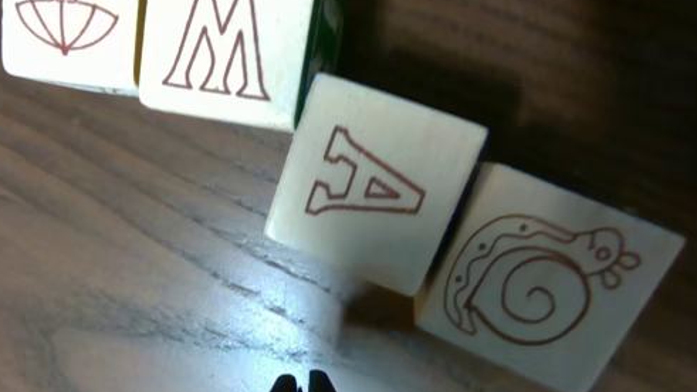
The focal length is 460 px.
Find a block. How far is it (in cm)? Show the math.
Pixel: (555, 264)
Endpoints: (453, 236), (634, 321)
Size in pixels = sqrt((634 - 453)^2 + (321 - 236)^2) = 200 px
Actual size ≈ 3.0 cm
Distance from the camera = focal length * actual size / size in pixels = 460 * 3.0 / 200 = 6.9 cm
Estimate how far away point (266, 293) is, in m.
0.118
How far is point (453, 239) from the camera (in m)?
0.075
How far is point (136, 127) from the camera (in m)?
0.119
